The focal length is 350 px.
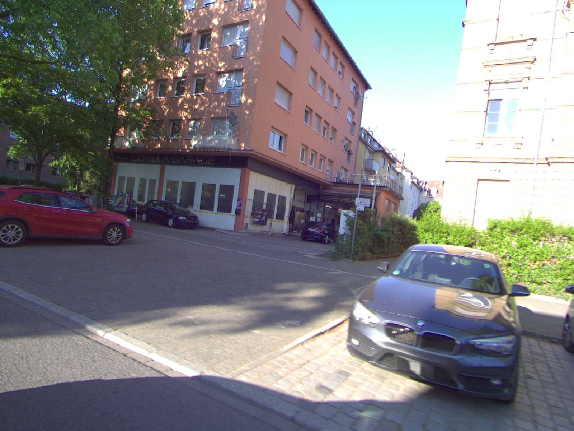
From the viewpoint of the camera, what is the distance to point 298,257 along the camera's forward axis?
1409 centimetres

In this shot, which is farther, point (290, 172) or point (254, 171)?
point (290, 172)

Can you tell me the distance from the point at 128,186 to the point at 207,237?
14.7 metres

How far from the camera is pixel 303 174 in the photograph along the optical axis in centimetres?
2550

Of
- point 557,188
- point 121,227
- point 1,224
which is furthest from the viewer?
point 557,188

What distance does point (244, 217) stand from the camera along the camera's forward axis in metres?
21.3

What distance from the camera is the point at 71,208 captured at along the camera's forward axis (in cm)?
1131

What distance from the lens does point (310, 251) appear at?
17212 millimetres

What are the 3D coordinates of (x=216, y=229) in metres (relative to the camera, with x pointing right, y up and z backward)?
(-4.42, -0.85, -22.18)

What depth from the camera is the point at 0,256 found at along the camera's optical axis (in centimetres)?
796

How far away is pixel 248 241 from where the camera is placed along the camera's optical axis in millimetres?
18169

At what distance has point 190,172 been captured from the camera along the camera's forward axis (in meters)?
23.6

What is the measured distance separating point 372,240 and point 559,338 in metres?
10.7

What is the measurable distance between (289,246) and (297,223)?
13.0 metres

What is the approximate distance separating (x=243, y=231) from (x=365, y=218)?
8.57 metres

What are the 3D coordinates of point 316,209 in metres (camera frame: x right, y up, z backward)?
(2.57, 0.45, -30.45)

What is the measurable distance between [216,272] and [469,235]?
833 cm

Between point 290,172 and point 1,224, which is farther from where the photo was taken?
point 290,172

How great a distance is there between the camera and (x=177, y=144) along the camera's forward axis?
24184mm

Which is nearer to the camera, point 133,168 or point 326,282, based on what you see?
point 326,282

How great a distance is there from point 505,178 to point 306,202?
19124 mm

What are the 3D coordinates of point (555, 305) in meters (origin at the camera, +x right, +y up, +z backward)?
(7.29, -2.36, -9.43)

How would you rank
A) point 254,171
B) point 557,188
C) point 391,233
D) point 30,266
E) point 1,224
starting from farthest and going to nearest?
1. point 254,171
2. point 391,233
3. point 557,188
4. point 1,224
5. point 30,266
